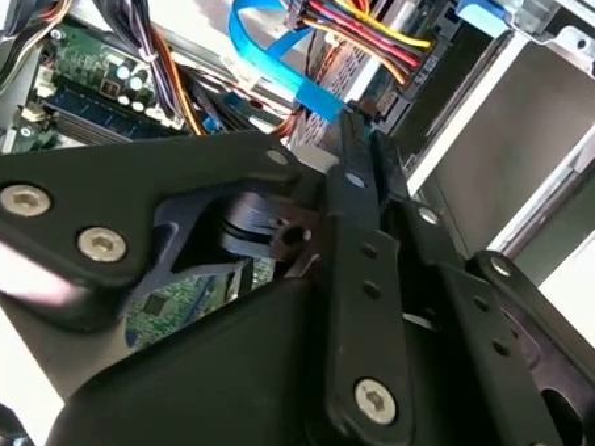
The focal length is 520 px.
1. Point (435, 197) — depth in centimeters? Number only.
31.5
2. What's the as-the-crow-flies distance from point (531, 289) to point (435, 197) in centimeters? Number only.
20.6
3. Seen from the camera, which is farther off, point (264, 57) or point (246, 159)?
point (264, 57)
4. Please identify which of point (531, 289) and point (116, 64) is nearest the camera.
point (531, 289)
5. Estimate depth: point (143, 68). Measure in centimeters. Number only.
31.6
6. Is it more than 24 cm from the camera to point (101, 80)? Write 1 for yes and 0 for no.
1
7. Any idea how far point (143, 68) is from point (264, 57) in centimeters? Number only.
17.8
